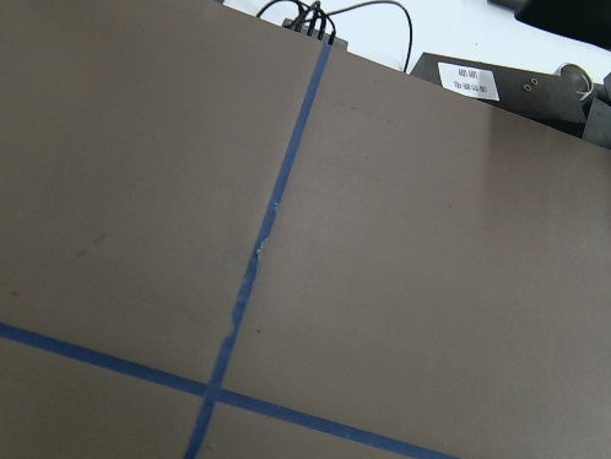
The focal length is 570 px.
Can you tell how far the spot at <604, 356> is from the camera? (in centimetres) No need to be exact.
55

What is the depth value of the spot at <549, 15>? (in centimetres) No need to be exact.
67

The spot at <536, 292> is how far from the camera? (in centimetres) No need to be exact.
56

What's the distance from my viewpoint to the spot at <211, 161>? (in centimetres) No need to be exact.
53

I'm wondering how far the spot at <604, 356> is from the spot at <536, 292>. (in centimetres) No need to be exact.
9

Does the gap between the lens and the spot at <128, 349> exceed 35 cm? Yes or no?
Yes.

